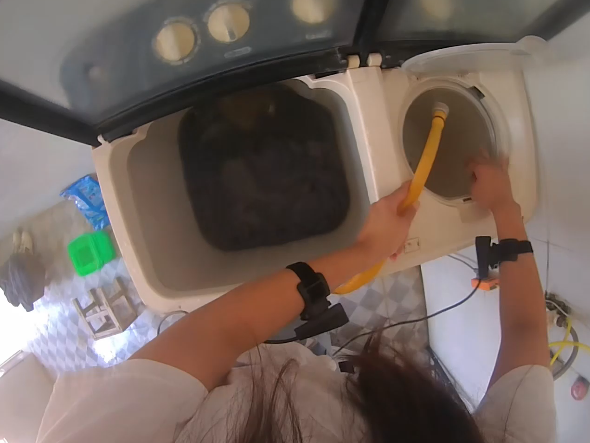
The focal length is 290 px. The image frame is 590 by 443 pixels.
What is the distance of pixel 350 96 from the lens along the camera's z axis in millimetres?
416

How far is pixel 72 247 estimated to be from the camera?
1.115 meters

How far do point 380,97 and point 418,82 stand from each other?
0.131 m

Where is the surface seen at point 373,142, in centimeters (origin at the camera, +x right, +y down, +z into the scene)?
(12.1, -12.3, 42.0)

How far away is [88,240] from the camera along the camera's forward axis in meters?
1.128

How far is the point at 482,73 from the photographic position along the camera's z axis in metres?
0.419

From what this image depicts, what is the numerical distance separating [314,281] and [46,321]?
2097 mm

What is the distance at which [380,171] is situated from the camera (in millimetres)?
429

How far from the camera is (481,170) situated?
434mm

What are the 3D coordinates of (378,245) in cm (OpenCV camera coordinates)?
(11.2, 3.2, 37.1)

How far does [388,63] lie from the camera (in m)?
0.390

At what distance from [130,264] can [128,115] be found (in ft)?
0.851

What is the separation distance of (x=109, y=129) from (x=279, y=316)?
0.403m

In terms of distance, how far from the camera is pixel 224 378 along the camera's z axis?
0.784 ft

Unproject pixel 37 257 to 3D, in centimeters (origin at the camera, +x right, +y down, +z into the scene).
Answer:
(-157.6, 20.7, 119.8)

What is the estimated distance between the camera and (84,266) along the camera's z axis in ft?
3.764

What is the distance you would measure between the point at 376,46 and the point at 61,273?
186.1 cm

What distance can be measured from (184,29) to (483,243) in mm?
570
